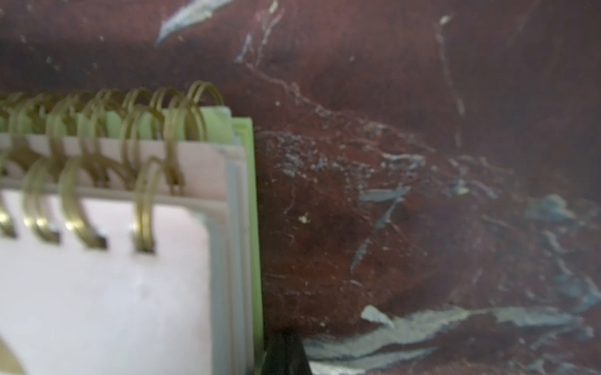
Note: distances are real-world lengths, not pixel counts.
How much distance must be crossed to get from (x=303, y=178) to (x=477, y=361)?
0.264ft

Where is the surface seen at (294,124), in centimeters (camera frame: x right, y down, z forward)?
(-0.2, -1.6, 7.2)

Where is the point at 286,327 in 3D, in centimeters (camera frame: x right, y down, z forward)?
(-0.5, 4.7, 9.3)

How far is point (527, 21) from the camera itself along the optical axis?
0.201 feet

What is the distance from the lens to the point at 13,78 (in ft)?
0.254

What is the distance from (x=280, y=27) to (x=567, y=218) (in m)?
0.087

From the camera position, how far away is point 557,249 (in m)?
0.075

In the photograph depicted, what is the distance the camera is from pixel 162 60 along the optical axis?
71mm

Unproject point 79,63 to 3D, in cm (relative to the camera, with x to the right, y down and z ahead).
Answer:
(-6.5, -3.4, 7.4)

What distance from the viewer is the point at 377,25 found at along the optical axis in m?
0.064

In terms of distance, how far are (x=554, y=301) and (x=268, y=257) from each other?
0.084 metres

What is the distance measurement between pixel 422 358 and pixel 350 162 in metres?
0.069

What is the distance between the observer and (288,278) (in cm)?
8.7

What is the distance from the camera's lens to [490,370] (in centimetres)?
8.8

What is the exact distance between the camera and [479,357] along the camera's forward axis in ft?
0.286

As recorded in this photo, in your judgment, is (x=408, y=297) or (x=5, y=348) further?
(x=408, y=297)

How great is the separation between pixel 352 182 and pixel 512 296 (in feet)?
0.187

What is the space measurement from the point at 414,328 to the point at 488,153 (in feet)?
0.180

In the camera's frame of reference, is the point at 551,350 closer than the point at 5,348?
No

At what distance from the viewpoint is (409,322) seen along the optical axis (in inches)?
3.40
